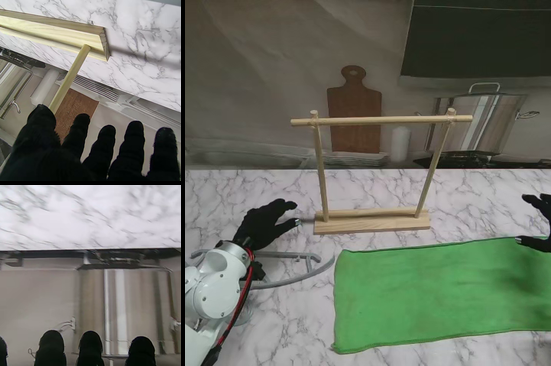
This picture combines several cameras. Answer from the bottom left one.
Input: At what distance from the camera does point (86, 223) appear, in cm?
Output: 32.4 centimetres
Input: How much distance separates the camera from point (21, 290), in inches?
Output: 18.2 inches
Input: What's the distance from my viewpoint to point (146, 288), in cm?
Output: 50.6 centimetres
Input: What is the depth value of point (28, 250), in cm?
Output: 48.5 centimetres
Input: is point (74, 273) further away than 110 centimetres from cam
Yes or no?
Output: no
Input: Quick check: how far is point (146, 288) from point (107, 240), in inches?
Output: 7.3 inches
